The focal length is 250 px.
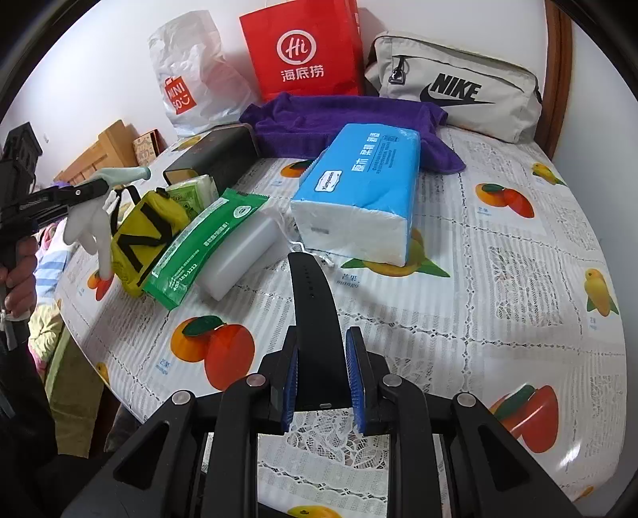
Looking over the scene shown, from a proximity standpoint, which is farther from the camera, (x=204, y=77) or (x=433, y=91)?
(x=204, y=77)

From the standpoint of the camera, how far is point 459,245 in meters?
0.20

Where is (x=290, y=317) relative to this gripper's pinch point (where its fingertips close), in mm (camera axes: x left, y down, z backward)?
(27, -2, -51)

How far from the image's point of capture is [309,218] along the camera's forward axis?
0.18 m

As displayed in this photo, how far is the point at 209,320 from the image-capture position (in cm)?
18.6

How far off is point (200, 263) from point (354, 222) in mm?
117

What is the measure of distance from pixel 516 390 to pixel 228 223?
25.3 cm

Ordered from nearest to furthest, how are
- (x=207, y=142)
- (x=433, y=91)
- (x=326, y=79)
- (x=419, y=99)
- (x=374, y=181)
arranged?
(x=374, y=181) → (x=207, y=142) → (x=433, y=91) → (x=419, y=99) → (x=326, y=79)

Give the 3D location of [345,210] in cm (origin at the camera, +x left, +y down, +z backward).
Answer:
(-1.5, -4.2, -16.6)

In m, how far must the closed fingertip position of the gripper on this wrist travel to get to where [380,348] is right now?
0.05

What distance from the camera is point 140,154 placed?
2.368 feet

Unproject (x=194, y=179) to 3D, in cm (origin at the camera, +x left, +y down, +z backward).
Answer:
(14.2, -10.0, -22.9)

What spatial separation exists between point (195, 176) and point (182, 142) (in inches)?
15.47

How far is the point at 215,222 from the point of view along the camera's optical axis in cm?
18.5

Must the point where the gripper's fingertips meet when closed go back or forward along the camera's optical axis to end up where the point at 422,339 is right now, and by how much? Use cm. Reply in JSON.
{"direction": "forward", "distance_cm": 2.6}

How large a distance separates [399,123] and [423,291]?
1.074ft

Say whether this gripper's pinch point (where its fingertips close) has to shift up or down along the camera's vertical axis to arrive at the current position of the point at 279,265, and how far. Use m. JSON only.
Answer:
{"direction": "up", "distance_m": 0.042}

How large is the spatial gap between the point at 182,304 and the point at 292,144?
24.8 cm

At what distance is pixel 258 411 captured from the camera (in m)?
0.07

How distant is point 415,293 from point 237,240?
0.472 feet

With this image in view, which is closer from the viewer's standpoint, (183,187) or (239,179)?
(183,187)

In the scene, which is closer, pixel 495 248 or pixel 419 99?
pixel 495 248

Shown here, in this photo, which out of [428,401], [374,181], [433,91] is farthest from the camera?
[433,91]

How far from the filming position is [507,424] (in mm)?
105

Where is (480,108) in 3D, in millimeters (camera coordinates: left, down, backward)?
(-281, -292, -301)

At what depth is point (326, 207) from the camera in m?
0.17

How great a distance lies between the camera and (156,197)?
19.0 cm
